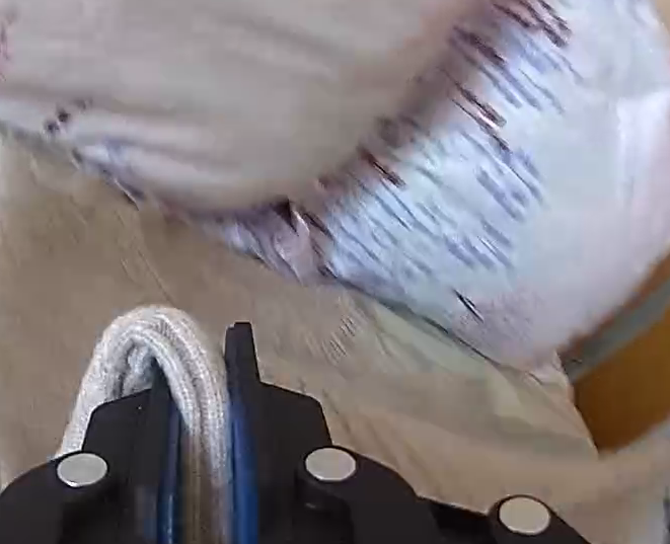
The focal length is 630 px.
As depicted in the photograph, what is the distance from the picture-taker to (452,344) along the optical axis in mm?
605

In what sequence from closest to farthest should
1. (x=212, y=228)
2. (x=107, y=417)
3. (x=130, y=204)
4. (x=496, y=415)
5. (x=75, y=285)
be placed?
(x=107, y=417), (x=75, y=285), (x=130, y=204), (x=212, y=228), (x=496, y=415)

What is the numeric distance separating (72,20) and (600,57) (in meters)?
0.400

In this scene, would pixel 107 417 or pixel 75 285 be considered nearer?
pixel 107 417

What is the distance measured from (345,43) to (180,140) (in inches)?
4.11

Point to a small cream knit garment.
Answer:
(27, 341)

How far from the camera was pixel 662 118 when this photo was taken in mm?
507

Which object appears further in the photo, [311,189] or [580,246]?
[580,246]

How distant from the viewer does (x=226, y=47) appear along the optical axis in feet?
0.951

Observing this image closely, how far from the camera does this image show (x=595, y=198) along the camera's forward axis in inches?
20.01

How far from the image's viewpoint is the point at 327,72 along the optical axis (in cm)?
33.2

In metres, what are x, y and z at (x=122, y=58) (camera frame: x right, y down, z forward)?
(-0.099, -0.101, 0.272)

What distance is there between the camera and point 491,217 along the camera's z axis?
48.8cm

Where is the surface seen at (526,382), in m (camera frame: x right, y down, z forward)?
(0.223, 0.129, 0.695)

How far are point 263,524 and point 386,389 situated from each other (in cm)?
38.7

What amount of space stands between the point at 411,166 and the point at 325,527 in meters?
0.397

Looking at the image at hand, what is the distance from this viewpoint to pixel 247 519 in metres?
0.081

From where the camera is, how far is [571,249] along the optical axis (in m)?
0.529
